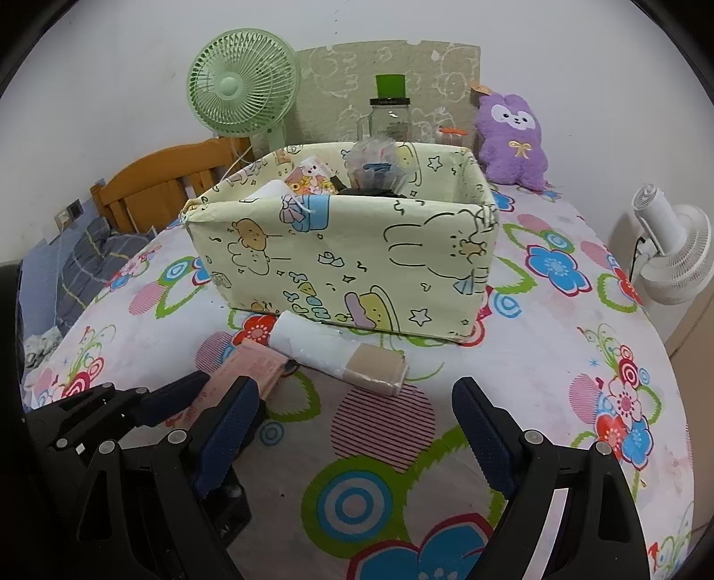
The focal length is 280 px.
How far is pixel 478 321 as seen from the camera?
190mm

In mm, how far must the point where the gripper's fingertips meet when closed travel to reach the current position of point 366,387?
31

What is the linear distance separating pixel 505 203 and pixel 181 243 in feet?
1.57

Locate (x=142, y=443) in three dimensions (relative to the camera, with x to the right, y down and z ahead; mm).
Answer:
(-151, 98, 133)

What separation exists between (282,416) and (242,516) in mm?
84

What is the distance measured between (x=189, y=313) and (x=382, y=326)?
0.18 meters

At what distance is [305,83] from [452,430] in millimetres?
690

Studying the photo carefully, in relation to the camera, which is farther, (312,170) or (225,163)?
(225,163)

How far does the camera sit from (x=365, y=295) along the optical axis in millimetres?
165

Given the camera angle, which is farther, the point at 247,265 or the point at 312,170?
the point at 312,170

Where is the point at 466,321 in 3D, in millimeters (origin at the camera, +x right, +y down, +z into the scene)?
(67, 10, 157)

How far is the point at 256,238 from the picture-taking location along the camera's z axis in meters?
0.15

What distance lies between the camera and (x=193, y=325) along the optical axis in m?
0.21

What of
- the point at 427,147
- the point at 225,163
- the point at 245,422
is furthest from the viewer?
the point at 225,163

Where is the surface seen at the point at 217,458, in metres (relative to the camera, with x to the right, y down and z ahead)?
(-0.044, 0.049, 0.070)

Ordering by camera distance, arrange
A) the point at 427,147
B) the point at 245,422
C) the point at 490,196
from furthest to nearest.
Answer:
the point at 427,147, the point at 490,196, the point at 245,422

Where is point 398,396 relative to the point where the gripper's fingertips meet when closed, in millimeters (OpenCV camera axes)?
(24, 17, 25)

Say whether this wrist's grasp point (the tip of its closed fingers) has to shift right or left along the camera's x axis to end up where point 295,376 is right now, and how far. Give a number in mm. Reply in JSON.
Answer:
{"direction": "left", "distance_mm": 39}

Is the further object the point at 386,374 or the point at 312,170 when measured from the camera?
the point at 312,170

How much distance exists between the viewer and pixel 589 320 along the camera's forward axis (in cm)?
17.5

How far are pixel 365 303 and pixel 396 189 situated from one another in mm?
84

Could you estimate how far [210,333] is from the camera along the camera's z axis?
0.672 ft

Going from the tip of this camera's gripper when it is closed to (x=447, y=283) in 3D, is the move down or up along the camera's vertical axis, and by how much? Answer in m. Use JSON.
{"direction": "up", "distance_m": 0.049}

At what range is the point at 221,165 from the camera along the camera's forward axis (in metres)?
0.61

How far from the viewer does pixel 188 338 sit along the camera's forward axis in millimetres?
203

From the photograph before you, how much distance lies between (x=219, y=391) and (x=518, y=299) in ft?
0.76

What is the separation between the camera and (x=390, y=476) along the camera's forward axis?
0.398ft
